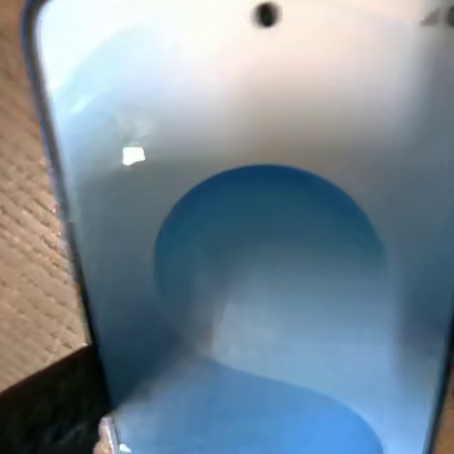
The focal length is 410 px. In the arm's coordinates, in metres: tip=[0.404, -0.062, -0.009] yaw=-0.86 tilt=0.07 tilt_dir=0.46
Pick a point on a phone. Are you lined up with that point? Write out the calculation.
Phone: pixel (275, 130)
Going straight down, the gripper lands at: (281, 371)
Error right in the image ≈ -0.001 m
Error up in the image ≈ 0.055 m
Image right, in the arm's axes = (cos(yaw), sin(yaw)) = (cos(-0.86), sin(-0.86)) = (0.652, -0.758)
Image up, in the arm's axes = (-sin(yaw), cos(yaw)) = (0.758, 0.652)
Move = error right × image right + error up × image up = -0.001 × (0.652, -0.758) + 0.055 × (0.758, 0.652) = (0.041, 0.037) m
New position = tip + move = (0.404, -0.062) + (0.041, 0.037) = (0.445, -0.025) m
Length of the move = √(0.041² + 0.037²) = 0.055 m
Lined up (within 0.02 m)? 0.055 ≥ 0.02, so no
